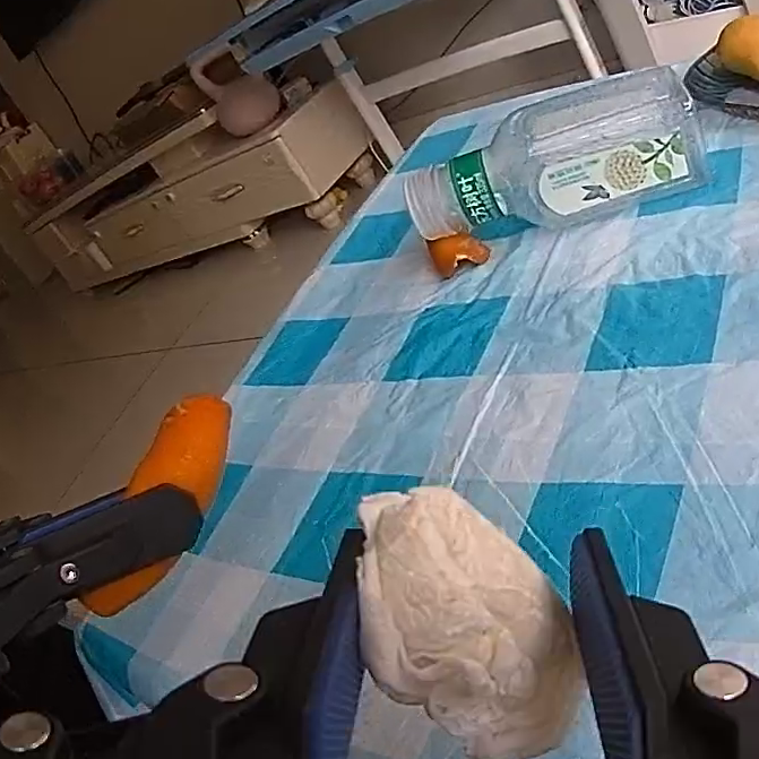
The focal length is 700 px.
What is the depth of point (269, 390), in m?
0.394
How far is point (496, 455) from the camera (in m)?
0.276
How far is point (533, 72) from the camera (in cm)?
156.2
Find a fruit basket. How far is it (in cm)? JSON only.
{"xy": [713, 85], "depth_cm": 41.5}
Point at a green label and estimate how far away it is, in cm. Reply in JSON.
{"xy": [481, 203], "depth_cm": 36.0}
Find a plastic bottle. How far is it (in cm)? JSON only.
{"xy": [581, 152], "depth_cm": 33.3}
